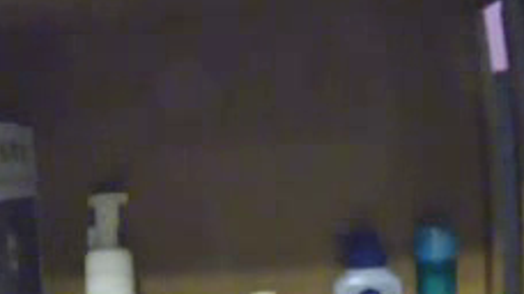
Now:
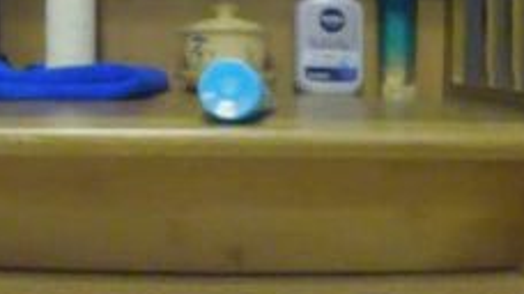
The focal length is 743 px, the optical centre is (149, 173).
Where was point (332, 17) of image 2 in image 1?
out of view
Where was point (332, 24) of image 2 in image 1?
out of view
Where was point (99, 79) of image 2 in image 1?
out of view
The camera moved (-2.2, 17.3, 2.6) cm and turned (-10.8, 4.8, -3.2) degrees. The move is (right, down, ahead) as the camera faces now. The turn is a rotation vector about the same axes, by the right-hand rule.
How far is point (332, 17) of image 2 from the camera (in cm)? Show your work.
Same point in image 1: out of view, so can't triangulate
Depth ~ 64.0 cm
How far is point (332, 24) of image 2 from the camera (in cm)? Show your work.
Same point in image 1: out of view, so can't triangulate
Depth ~ 64.2 cm
